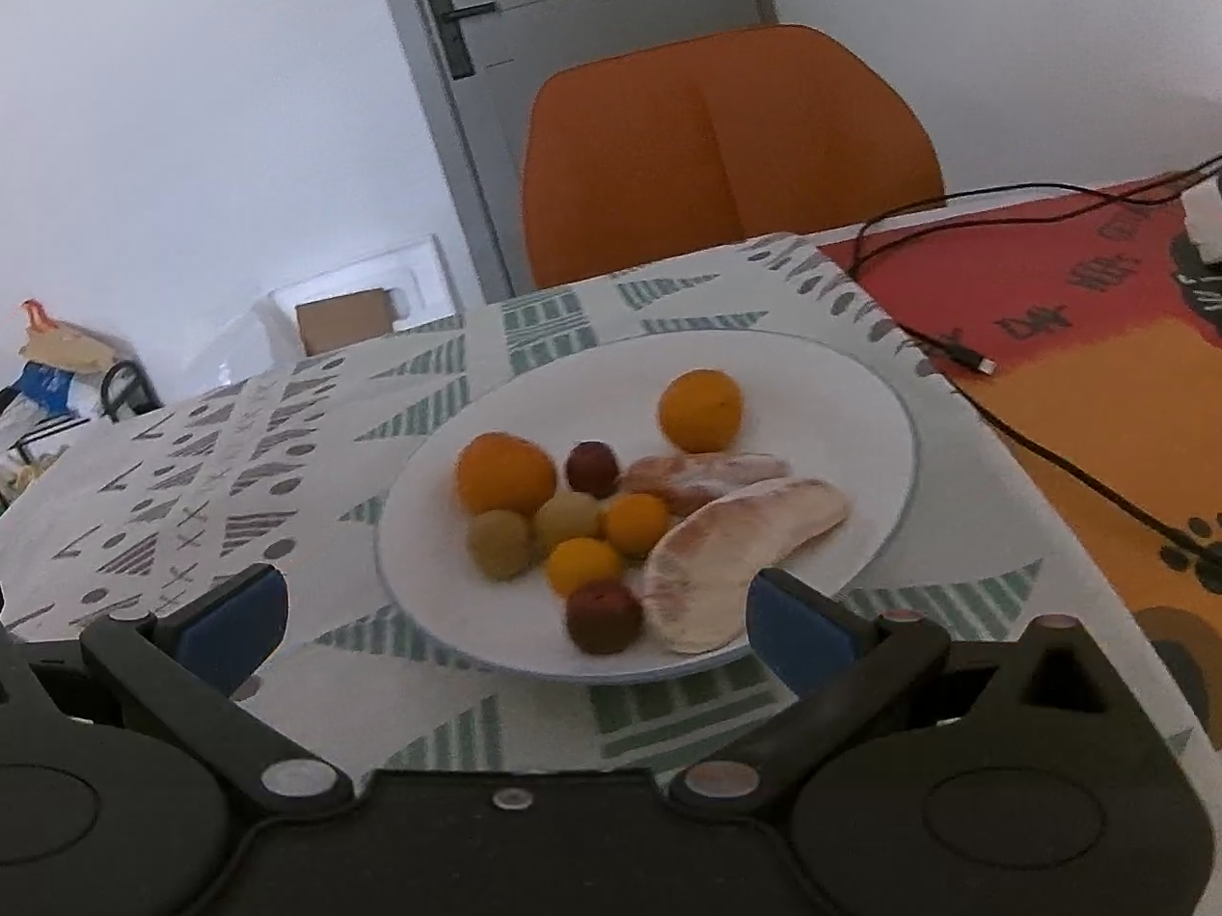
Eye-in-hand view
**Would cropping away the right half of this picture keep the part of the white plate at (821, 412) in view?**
no

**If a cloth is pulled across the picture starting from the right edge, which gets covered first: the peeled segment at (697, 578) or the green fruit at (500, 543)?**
the peeled segment

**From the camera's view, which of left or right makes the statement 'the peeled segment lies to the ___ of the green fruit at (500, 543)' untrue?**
left

